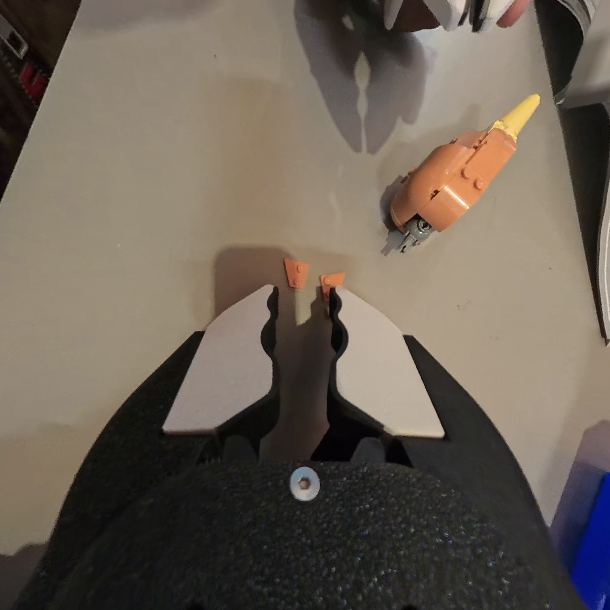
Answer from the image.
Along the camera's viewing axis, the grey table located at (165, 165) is 6.2 inches out.
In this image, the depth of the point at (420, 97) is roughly 7.1 inches.
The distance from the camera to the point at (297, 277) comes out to 6.2 inches.
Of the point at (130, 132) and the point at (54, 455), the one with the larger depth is the point at (130, 132).
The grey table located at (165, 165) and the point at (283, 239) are 3.3 inches apart.
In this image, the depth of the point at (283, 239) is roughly 6.3 inches.
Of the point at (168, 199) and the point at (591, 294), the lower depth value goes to the point at (168, 199).
